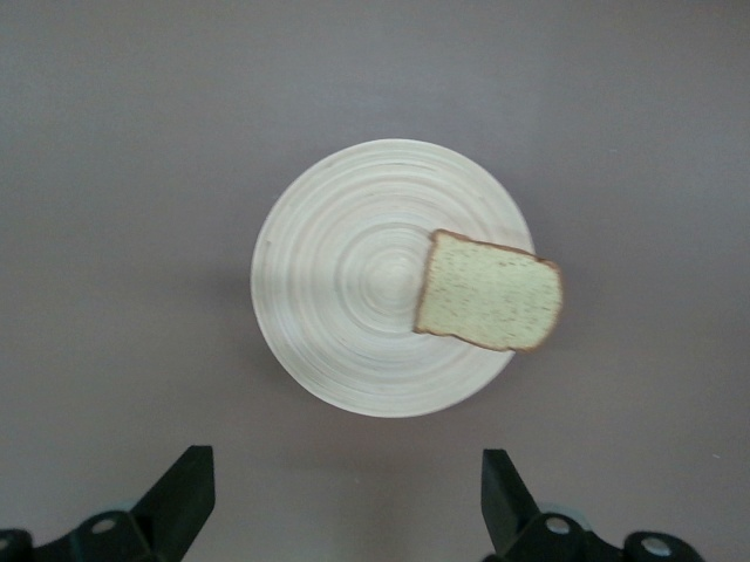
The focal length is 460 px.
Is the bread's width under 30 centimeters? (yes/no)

yes

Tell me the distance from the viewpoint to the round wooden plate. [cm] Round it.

50

